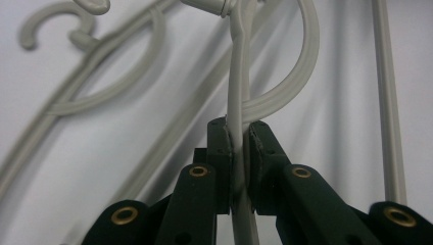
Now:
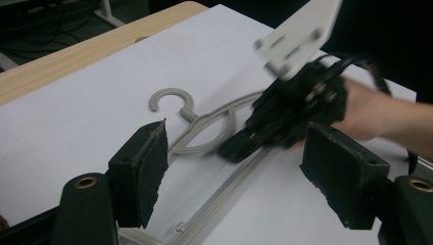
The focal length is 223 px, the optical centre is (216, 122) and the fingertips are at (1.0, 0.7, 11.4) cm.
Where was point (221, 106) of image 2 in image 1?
[135, 14]
